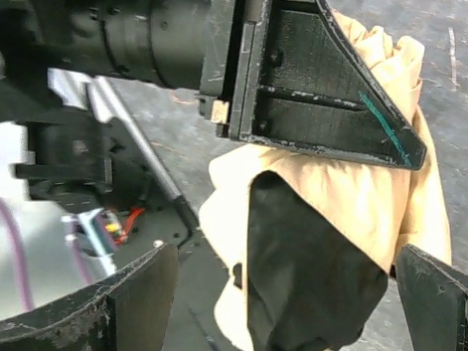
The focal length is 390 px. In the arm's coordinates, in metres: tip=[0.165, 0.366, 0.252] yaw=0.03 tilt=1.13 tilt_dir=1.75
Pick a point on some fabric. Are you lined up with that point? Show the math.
Fabric: at (307, 231)
Spot straight below the gripper: (303, 259)
Offset right in the picture ≈ 0.001 m
Offset up in the picture ≈ 0.012 m
Picture right, in the arm's axes = (cos(yaw), sin(yaw)) = (cos(0.03), sin(0.03)) = (1.000, 0.030)
Picture up, in the arm's axes = (-sin(yaw), cos(yaw)) = (-0.030, 1.000)
Move = offset right × picture right + offset up × picture up = 0.001 × (1.000, 0.030) + 0.012 × (-0.030, 1.000) = (0.001, 0.012) m
New position = tip + move = (0.165, 0.366) + (0.001, 0.012) = (0.166, 0.378) m
Length of the move = √(0.001² + 0.012²) = 0.012 m
Lined up (within 0.02 m)? 0.012 < 0.02, so yes
